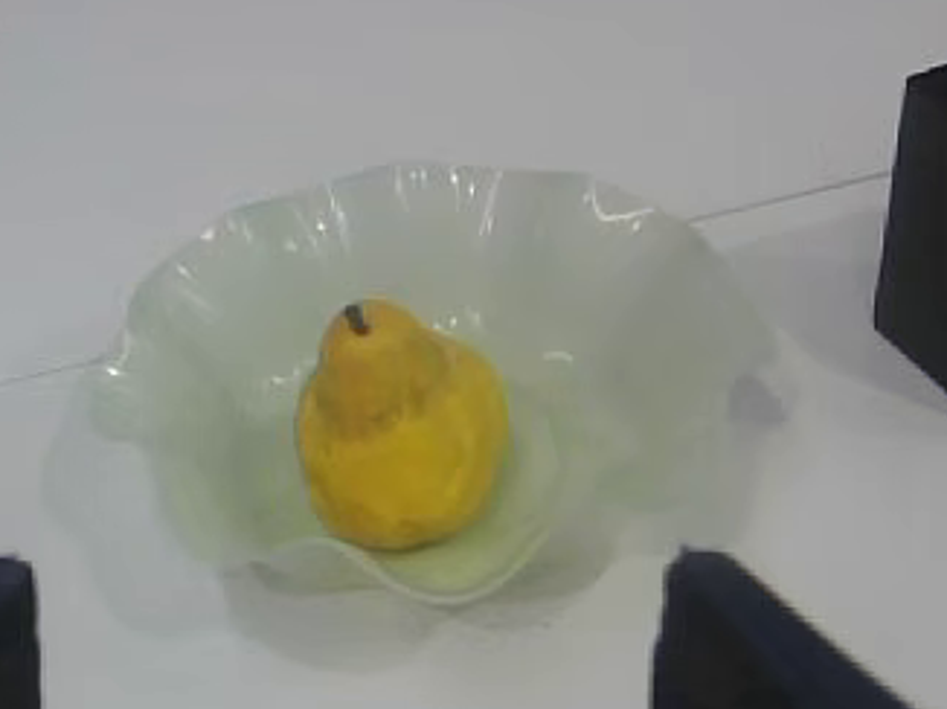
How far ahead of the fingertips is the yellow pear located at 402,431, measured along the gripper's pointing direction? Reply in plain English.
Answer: 28.5 centimeters more.
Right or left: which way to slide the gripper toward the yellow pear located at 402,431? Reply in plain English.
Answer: Right, as far as I can tell.
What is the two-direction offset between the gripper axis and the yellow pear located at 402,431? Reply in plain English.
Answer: It's 2.1 centimeters to the right and 12.5 centimeters down in the gripper's frame.
